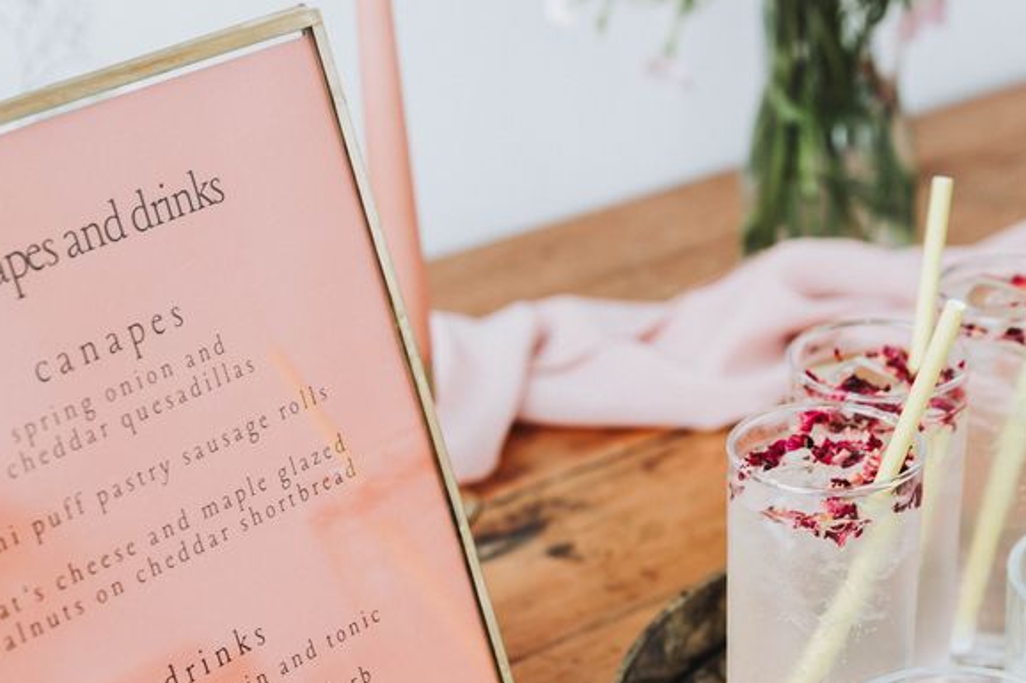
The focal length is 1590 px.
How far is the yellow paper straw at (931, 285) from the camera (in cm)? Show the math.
Edge pixels: (940, 175), (915, 371)
Real span ≈ 8.9 cm
Apparent span = sqrt((940 - 915)^2 + (371 - 175)^2) = 198 px
Depth = focal length * real span / apparent span = 1590 * 8.9 / 198 = 71.5 cm
